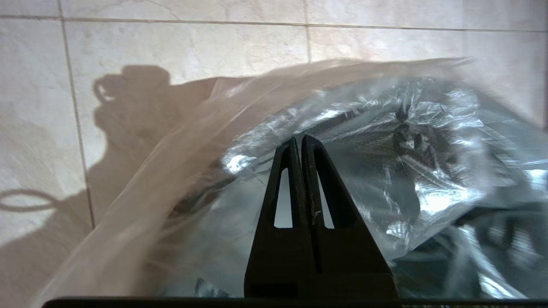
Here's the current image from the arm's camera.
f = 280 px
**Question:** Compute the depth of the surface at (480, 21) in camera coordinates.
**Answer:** The camera is 481 millimetres from the surface at (480, 21).

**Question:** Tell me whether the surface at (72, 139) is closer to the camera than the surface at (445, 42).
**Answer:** Yep

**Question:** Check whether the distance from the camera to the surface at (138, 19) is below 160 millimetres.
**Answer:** Nope

